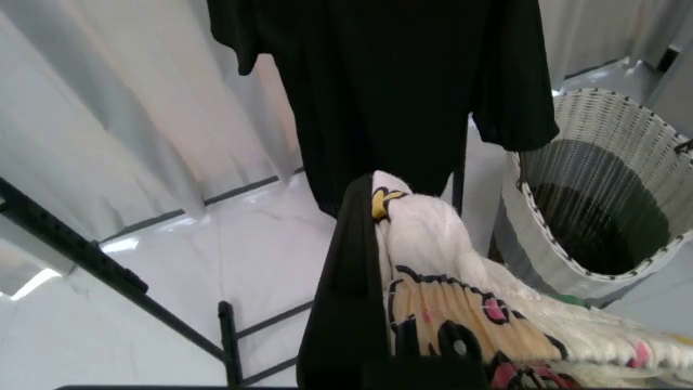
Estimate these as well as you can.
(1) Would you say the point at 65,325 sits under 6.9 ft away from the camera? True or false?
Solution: True.
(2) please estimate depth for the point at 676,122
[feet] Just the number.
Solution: 4.1
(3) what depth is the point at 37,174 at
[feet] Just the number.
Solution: 3.9
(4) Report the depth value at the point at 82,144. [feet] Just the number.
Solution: 3.8
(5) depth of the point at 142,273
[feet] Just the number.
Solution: 4.3
